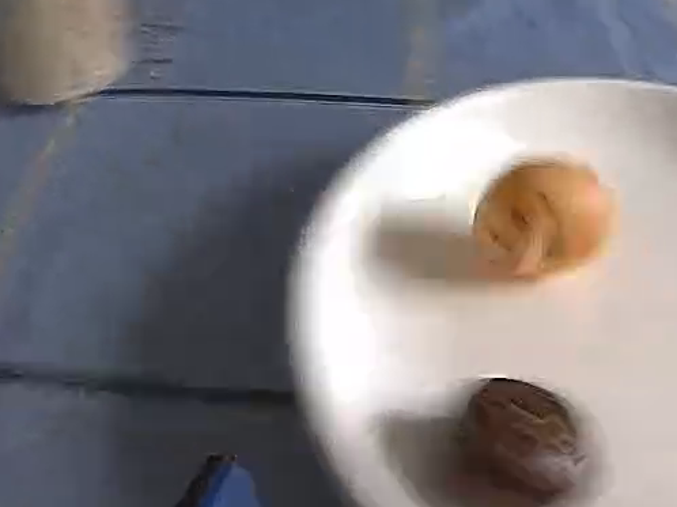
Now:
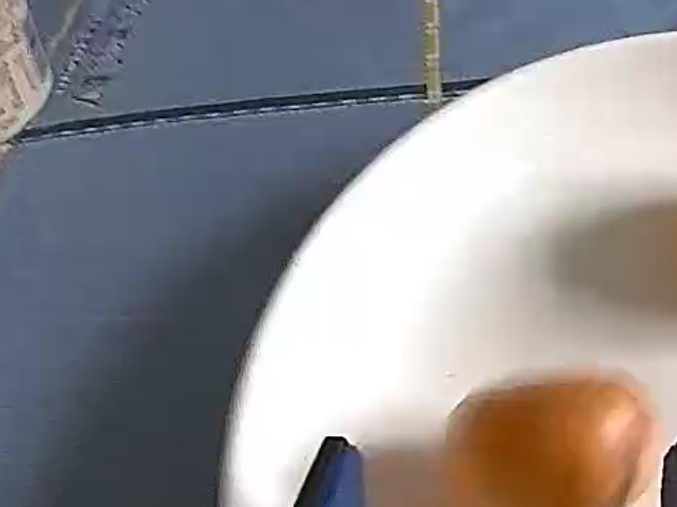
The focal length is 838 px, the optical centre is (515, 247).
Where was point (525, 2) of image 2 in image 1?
[489, 52]
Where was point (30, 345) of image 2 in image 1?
[113, 233]
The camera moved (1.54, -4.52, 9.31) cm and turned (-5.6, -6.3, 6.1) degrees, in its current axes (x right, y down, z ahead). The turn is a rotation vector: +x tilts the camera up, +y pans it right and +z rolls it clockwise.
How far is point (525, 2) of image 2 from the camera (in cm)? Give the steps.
Match in image 1: (489, 52)
Lens distortion: too large to triangulate
Depth ≈ 30.7 cm
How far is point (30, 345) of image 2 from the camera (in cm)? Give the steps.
Match in image 1: (113, 233)
Lens distortion: too large to triangulate
Depth ≈ 19.7 cm
